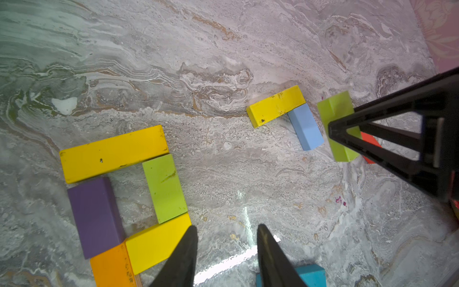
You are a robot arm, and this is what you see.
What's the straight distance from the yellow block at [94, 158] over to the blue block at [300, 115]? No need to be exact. ~25 cm
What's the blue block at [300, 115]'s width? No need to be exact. ~3 cm
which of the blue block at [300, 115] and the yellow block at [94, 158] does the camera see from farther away The blue block
